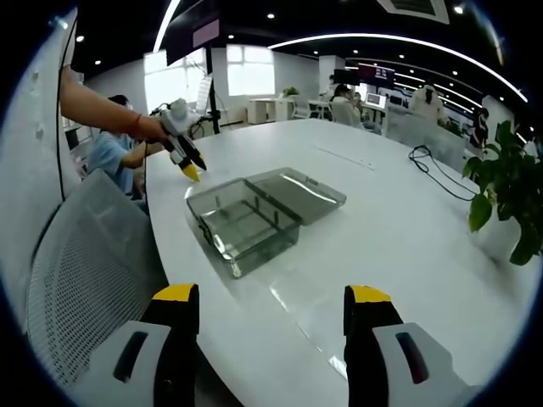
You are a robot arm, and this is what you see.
> For this image, is the point at (226, 121) less than 10 feet away from the camera? Answer yes or no.
no
> For this image, determine the depth of the point at (299, 332). Answer in a sentence.
Along the camera's viewing axis, the point at (299, 332) is 0.5 feet out.
> what is distance between the point at (226, 121) and the point at (299, 332)
Answer in a sentence.
The vector from the point at (226, 121) to the point at (299, 332) has a length of 17.2 feet.
> Need to know if the point at (143, 130) is further from the camera than the point at (226, 99). Answer yes or no.
no
> Which is further off, the point at (226, 88) or the point at (277, 85)? Answer in a sentence.
Of the pair the point at (226, 88) and the point at (277, 85), the one farther out is the point at (277, 85).
